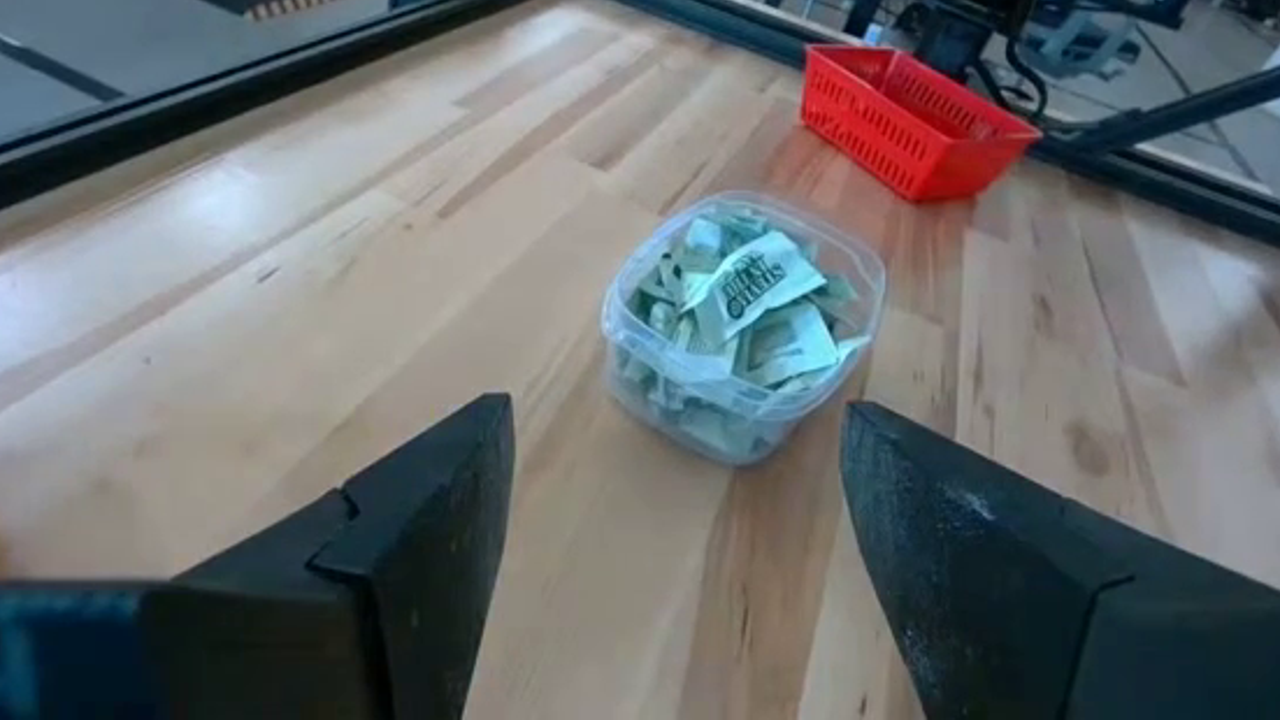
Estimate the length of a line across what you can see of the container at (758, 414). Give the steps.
Actual span: about 9.8 cm
Edges: (634, 253), (835, 387)
Apparent span = sqrt((835 - 634)^2 + (387 - 253)^2) = 242 px
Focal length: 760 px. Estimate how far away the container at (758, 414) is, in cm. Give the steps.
Distance = focal length * actual span / apparent span = 760 * 9.8 / 242 = 30.8 cm
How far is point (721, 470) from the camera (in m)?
0.297
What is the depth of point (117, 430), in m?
0.251
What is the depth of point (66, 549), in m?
0.217
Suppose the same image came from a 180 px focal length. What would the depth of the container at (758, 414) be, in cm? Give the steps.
Distance = focal length * actual span / apparent span = 180 * 9.8 / 242 = 7.3 cm
